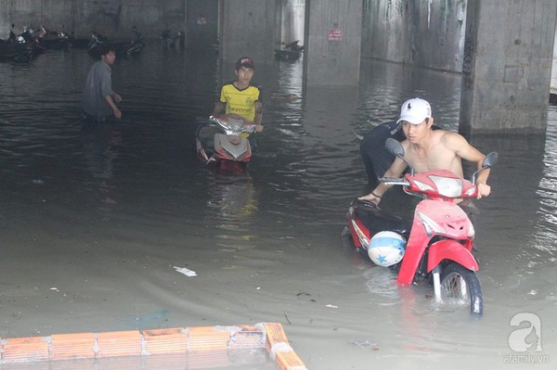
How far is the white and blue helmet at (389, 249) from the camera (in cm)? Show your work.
Opposite edges: (367, 248), (405, 248)
Actual size ~ 28.4 cm
Apparent size = 405 - 367 = 38 px
Focal length ~ 800 px
Depth = focal length * actual size / apparent size = 800 * 28.4 / 38 = 597.9 cm
